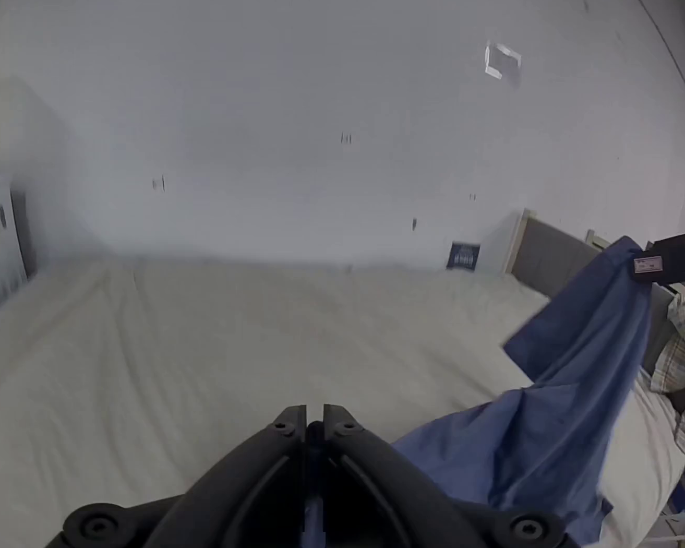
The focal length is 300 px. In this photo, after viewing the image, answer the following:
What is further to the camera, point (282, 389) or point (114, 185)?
point (114, 185)

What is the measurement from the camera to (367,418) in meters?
0.48

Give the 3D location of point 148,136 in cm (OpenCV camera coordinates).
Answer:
(-63.0, -46.6, 77.7)

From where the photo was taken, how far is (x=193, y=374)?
1.598 feet

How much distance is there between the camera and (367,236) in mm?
1158

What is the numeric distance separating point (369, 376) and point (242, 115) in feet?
2.83

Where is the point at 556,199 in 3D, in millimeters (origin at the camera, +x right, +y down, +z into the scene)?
(1210, -416, 1374)

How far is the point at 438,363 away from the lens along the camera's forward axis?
2.155 feet

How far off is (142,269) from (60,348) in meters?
0.42

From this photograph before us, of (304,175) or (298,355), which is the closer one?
(298,355)

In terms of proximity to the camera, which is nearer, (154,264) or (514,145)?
(154,264)

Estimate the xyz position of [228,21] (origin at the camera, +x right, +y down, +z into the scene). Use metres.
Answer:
(-0.341, -0.823, 0.683)

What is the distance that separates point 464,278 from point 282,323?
32.41 inches

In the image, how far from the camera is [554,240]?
42.74 inches

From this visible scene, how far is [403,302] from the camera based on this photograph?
91.4 centimetres

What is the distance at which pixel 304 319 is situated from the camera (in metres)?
0.74

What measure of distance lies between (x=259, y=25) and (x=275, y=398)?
106.6cm

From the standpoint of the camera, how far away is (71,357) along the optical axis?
41.6cm

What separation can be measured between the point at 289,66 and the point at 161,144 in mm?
499

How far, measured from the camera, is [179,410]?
0.41m

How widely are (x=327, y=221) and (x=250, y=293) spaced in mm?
430

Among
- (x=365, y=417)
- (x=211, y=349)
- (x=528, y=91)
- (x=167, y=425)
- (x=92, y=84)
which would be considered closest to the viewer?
(x=167, y=425)

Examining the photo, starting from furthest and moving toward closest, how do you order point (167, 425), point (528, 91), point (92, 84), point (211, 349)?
point (528, 91)
point (92, 84)
point (211, 349)
point (167, 425)
